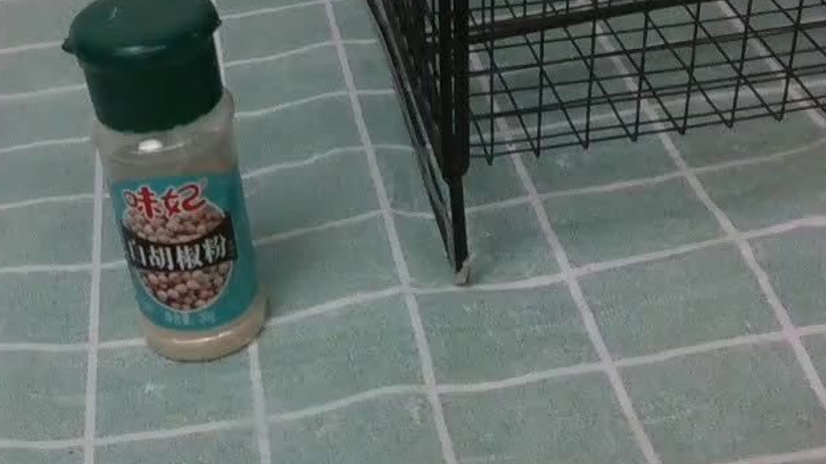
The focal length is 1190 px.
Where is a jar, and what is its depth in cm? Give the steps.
Position in the image: (142, 35)
Endpoints: (109, 189), (236, 155)
Apparent size = sqrt((236 - 109)^2 + (189 - 155)^2) = 131 px
True size ≈ 3.4 cm
Distance from the camera = focal length * true size / apparent size = 1190 * 3.4 / 131 = 30.9 cm
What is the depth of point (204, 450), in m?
0.32
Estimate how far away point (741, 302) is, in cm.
33.7
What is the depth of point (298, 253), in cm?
37.7
